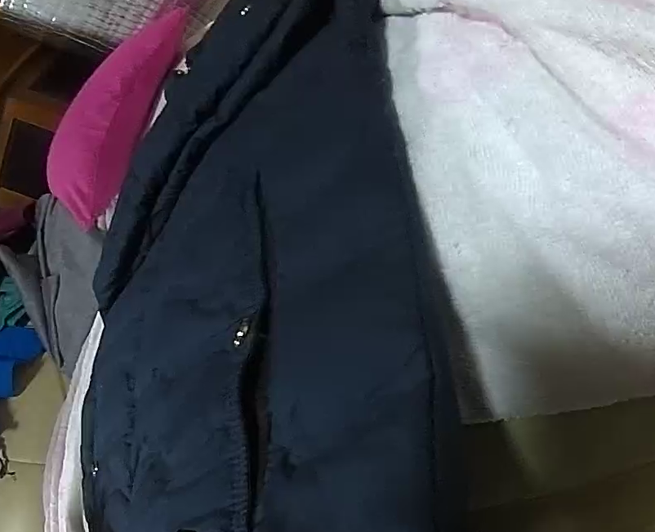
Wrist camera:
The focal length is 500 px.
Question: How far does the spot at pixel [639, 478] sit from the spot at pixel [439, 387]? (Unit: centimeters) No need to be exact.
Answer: approximately 10 cm

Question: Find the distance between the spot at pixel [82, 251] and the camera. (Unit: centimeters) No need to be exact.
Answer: approximately 91 cm

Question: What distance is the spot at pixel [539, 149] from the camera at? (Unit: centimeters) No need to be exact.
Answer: approximately 14 cm

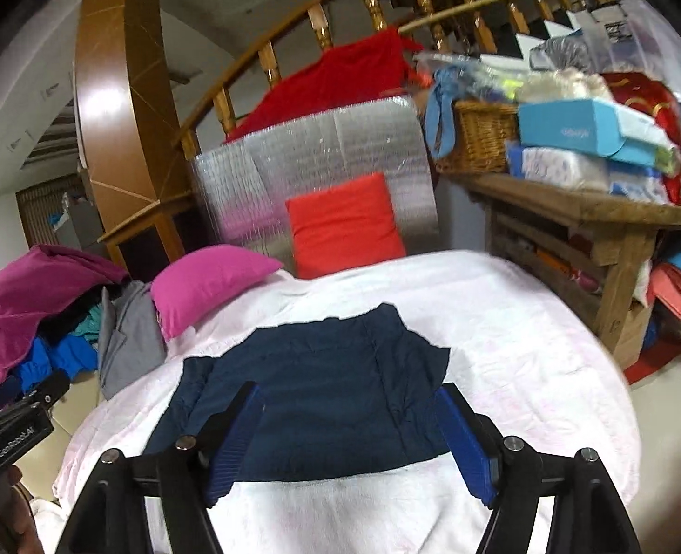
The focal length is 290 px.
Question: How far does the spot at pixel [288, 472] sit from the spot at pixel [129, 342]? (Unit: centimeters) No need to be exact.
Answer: approximately 73 cm

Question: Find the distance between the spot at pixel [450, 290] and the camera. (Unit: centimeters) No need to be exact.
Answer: approximately 66 cm

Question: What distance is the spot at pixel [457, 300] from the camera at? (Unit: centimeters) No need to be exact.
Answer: approximately 62 cm

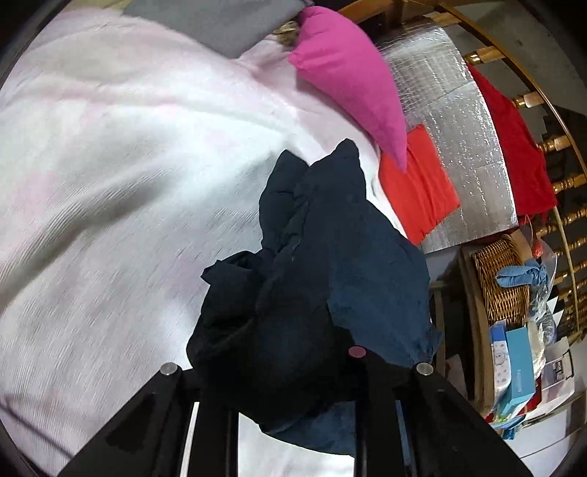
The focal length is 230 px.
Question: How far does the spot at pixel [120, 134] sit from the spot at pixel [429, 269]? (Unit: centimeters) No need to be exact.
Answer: approximately 137 cm

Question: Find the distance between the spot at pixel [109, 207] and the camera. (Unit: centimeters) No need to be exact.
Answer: approximately 9 cm

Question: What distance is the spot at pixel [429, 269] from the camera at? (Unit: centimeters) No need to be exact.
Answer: approximately 112 cm

